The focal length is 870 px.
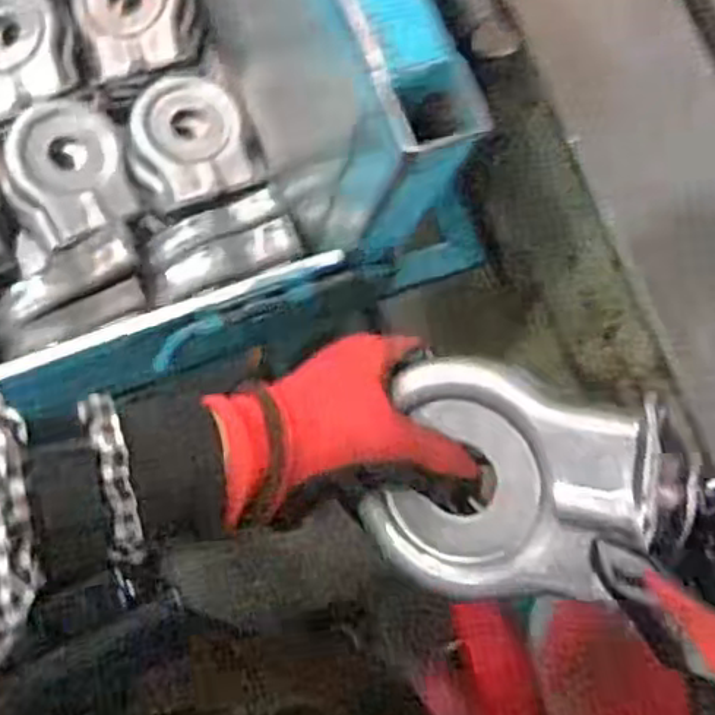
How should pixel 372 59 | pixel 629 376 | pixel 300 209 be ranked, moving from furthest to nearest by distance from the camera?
pixel 300 209 > pixel 629 376 > pixel 372 59

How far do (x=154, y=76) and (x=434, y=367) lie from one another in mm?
471

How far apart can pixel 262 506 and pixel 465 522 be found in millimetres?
90

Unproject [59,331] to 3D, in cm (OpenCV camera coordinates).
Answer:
(-23.2, -2.0, 65.3)

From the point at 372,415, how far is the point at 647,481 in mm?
106

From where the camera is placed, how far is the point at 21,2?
690 mm

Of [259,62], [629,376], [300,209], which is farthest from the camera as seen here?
[259,62]

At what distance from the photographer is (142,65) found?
71.9cm

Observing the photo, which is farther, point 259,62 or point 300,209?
point 259,62

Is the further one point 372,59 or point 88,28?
point 88,28

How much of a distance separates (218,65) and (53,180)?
0.21 meters

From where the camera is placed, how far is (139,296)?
674 mm

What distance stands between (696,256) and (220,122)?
0.39 m

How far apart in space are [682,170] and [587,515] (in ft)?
0.96

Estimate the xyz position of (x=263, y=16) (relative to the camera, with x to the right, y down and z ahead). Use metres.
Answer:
(-0.084, -0.304, 0.745)

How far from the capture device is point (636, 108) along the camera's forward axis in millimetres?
554

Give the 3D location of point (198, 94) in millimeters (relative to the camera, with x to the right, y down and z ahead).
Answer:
(-138, -228, 723)

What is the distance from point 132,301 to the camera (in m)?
0.67

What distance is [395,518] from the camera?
394 mm

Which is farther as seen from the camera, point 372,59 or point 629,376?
point 629,376

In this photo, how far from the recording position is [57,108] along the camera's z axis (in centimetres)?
69.4

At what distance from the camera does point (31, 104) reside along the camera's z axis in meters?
0.68

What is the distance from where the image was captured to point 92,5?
0.72 m
